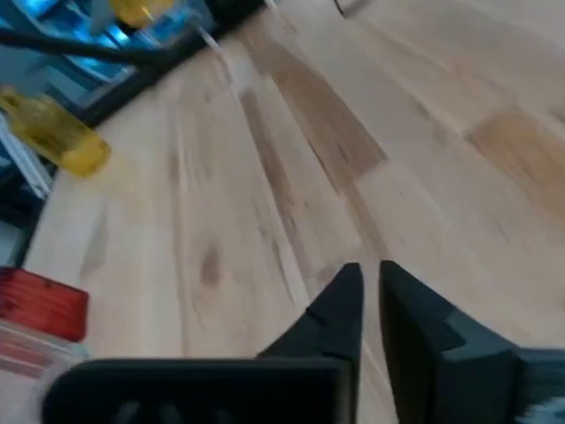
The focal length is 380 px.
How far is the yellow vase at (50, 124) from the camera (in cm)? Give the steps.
Actual span ~ 6.2 cm
Opposite edges: (32, 147), (63, 108)
Apparent span = sqrt((63 - 32)**2 + (147 - 108)**2) = 50 px
Distance from the camera = focal length * actual span / apparent span = 380 * 6.2 / 50 = 47.1 cm
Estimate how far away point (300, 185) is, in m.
0.289
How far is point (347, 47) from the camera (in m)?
0.382
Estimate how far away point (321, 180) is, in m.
0.282
